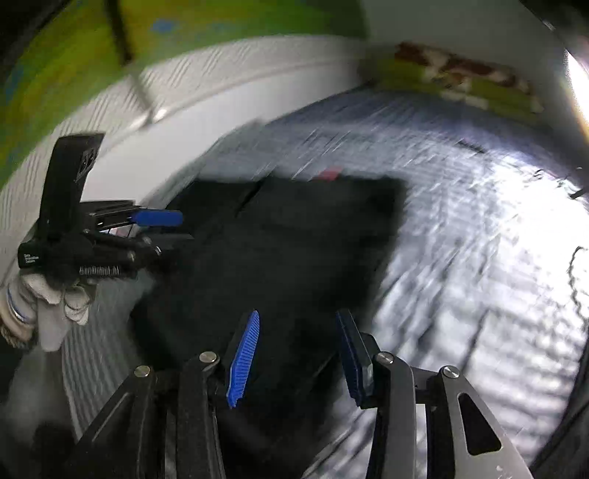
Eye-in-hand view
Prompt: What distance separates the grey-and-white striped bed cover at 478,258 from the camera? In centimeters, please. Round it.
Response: 20 centimeters

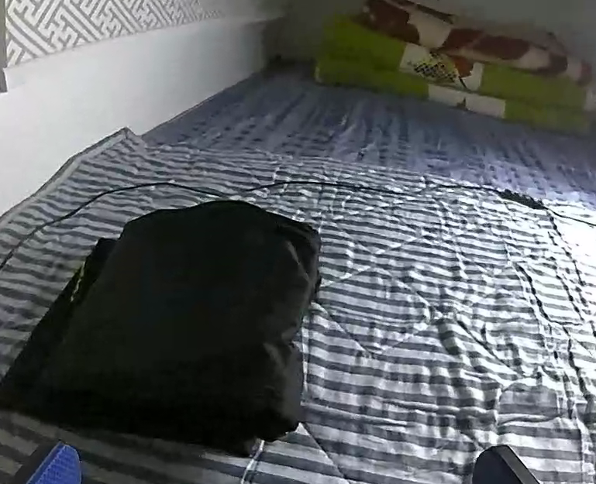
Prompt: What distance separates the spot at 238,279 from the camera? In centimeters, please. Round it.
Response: 45 centimeters

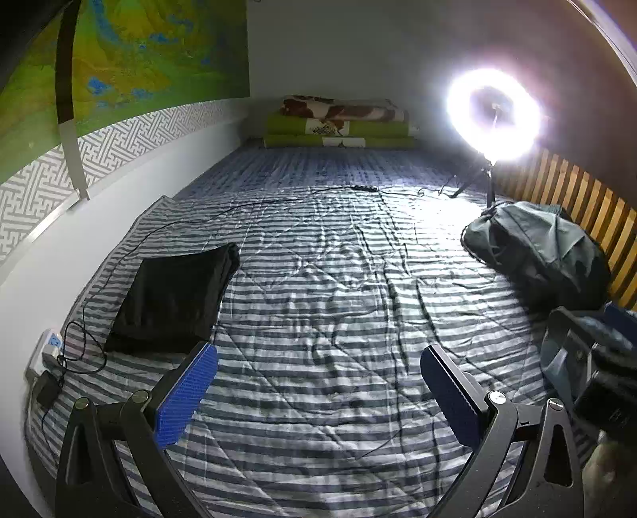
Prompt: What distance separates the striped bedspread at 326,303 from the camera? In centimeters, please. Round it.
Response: 41 centimeters

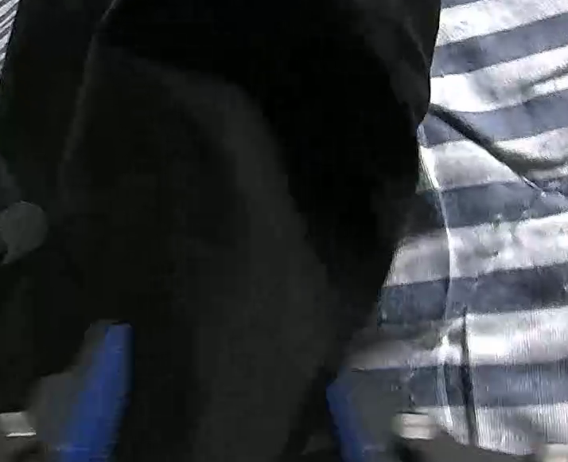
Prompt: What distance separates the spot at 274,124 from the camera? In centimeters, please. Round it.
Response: 13 centimeters

